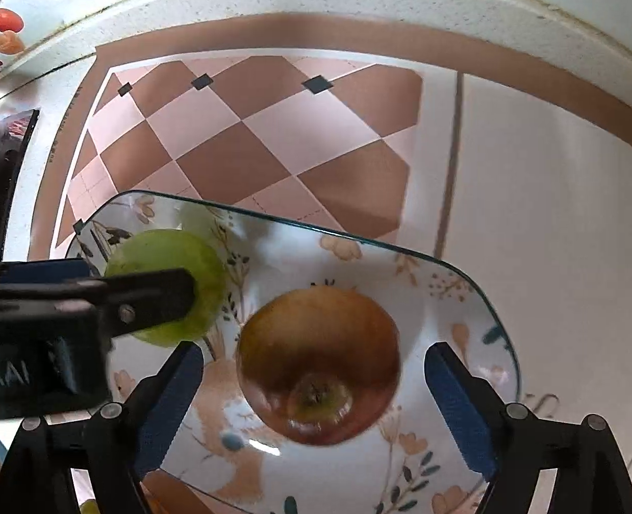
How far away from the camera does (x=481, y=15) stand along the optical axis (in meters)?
0.128

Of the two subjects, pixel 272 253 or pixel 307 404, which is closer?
pixel 307 404

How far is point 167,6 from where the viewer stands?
0.165 metres

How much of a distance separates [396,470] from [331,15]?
0.916 feet

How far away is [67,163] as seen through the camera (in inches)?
8.12

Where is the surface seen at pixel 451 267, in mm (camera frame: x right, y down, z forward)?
(56, 4, 122)

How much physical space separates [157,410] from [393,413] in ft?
0.370

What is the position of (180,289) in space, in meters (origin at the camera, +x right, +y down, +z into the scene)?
(-0.049, 0.012, 0.107)

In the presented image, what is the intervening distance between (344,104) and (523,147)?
10.7cm

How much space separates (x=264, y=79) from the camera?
0.174 m

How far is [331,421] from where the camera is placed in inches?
3.66

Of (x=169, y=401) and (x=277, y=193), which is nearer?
(x=169, y=401)

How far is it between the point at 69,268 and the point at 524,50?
30.9 centimetres

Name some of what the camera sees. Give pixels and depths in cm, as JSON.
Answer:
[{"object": "red-brown apple", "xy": [319, 365], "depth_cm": 9.3}, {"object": "checked mat", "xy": [264, 143], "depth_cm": 17.0}]

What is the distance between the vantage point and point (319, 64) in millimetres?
168

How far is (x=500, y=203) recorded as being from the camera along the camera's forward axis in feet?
0.475

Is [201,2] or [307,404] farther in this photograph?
[201,2]

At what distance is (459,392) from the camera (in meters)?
0.083
